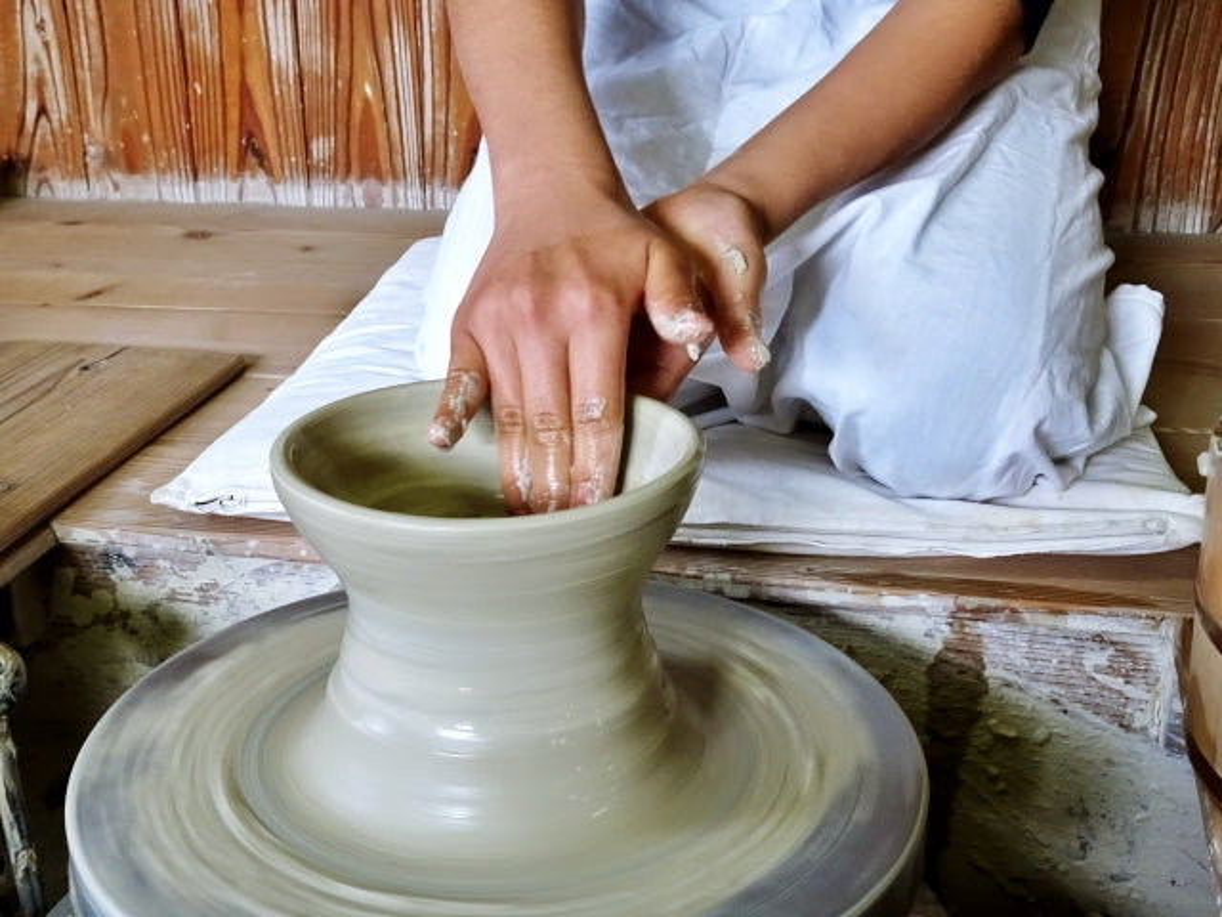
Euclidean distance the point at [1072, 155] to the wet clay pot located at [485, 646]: 60 cm
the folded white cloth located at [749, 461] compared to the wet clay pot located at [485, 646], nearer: The wet clay pot
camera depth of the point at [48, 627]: 143 cm
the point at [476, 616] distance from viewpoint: 99 cm
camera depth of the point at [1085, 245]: 135 cm
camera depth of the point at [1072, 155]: 138 cm
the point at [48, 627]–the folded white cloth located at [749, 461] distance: 49 cm
